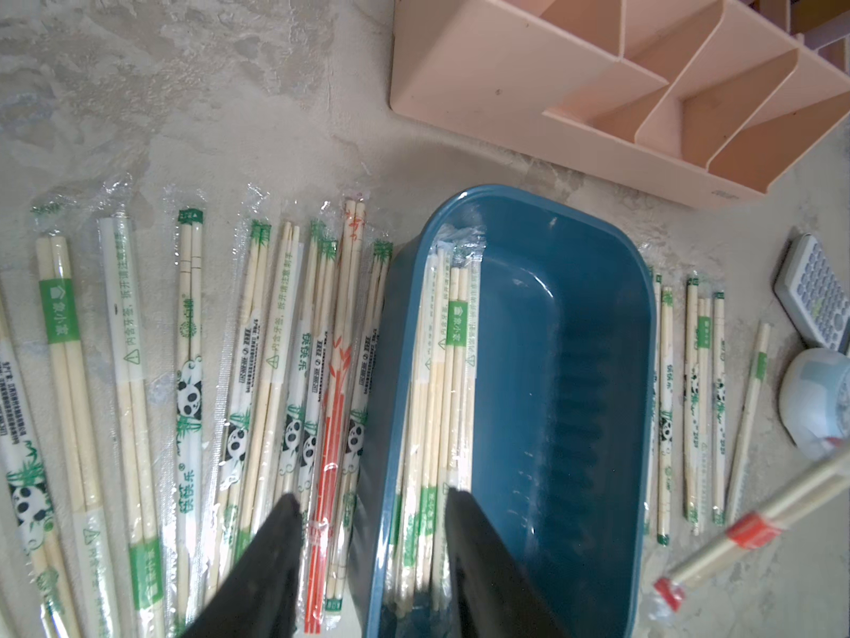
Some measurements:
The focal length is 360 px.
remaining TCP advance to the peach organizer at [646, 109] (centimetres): 19.3
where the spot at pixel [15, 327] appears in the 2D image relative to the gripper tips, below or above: above
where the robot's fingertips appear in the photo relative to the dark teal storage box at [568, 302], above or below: below
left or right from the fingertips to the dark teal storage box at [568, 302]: right
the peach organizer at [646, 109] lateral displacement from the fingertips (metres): right 0.170
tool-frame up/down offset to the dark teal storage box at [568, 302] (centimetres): down 2.1
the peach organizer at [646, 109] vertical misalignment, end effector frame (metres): up 0.092
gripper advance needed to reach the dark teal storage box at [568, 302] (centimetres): 16.5
